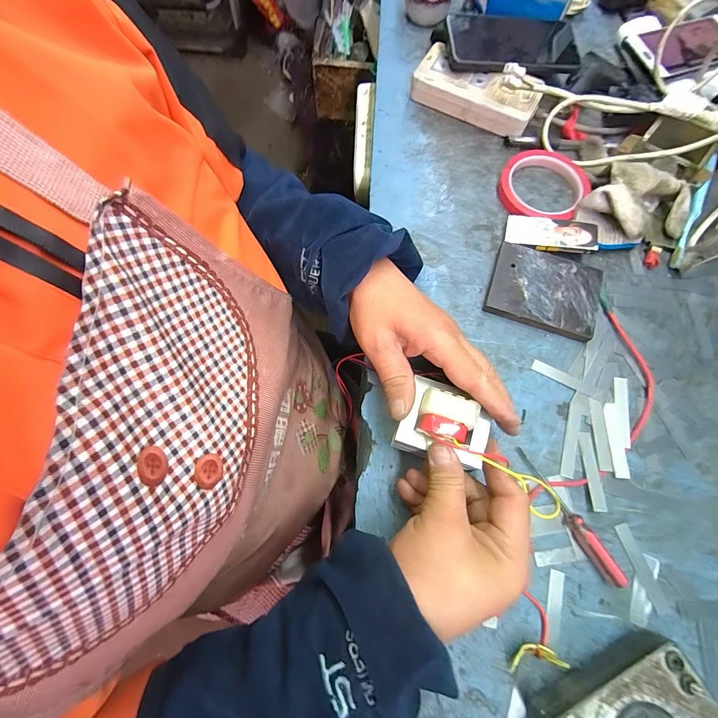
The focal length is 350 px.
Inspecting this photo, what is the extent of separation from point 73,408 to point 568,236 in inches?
16.60

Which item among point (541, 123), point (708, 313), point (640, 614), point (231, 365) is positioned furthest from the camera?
point (541, 123)

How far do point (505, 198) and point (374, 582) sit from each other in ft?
1.299

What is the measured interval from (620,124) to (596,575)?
0.499m

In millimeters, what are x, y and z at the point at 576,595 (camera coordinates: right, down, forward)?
(173, 188, 275)

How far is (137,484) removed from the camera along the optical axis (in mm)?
142

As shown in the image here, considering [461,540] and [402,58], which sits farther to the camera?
[402,58]

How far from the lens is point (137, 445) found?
14.7 cm

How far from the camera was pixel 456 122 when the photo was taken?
433mm

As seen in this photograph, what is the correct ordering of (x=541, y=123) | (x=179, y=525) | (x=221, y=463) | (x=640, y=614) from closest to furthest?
(x=179, y=525) → (x=221, y=463) → (x=640, y=614) → (x=541, y=123)

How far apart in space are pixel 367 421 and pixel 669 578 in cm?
27.3

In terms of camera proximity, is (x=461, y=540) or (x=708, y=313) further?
(x=708, y=313)

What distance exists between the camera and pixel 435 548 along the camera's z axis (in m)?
0.212

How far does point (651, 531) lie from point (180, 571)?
0.358 metres

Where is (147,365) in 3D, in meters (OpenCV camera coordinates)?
(-0.097, 0.003, 0.158)

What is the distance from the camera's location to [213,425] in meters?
0.182

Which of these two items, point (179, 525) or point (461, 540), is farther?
point (461, 540)

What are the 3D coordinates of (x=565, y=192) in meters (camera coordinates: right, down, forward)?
(0.240, -0.194, 0.403)

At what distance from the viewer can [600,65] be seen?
1.428 feet

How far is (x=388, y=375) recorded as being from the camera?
269 mm

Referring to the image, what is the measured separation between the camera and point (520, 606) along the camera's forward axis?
273 mm

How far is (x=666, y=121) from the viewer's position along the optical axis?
38.5 cm

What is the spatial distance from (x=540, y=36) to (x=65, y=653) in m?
0.741
